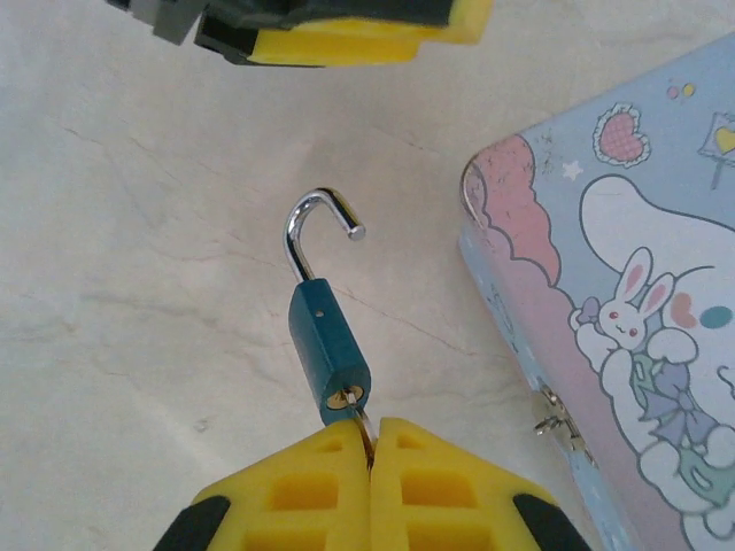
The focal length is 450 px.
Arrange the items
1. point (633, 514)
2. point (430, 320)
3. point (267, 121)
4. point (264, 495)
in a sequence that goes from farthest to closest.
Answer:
point (267, 121)
point (430, 320)
point (633, 514)
point (264, 495)

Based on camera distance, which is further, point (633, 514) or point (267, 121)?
point (267, 121)

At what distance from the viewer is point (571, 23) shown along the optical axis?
0.726 ft

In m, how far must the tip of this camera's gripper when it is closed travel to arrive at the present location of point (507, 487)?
0.034

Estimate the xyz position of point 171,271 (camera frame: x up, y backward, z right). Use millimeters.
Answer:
(3, -230, -97)

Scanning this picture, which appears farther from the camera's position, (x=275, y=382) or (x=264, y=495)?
(x=275, y=382)

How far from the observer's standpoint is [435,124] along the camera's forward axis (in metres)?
0.222

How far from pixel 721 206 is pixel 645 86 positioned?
0.041 metres

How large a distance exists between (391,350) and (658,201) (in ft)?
0.391

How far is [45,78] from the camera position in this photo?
0.870 feet

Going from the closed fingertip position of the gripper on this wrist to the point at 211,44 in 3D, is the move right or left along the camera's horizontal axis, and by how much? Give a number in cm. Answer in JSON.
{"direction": "left", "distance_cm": 5.1}

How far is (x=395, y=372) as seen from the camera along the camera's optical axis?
204mm

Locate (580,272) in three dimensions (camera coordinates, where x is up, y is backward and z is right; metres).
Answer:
(0.001, -0.128, 0.062)

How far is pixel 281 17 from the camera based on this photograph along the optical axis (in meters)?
0.097

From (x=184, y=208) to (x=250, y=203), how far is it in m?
0.037

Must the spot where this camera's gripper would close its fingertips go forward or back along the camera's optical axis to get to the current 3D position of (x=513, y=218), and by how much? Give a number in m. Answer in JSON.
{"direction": "forward", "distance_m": 0.041}

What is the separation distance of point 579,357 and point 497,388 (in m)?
0.076

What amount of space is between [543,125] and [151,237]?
194 millimetres

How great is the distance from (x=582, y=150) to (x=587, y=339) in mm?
56

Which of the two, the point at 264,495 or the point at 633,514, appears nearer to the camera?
the point at 264,495

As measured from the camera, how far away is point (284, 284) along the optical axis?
8.63 inches

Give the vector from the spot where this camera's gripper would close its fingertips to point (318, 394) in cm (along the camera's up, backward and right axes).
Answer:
(1.0, -0.4, -1.1)

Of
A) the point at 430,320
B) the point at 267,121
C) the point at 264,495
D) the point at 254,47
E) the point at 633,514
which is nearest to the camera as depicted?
the point at 264,495

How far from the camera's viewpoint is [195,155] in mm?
240

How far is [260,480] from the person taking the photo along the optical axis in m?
0.069

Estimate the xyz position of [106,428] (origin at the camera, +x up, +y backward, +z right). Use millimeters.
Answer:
(-75, -220, -126)

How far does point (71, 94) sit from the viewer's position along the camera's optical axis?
260mm
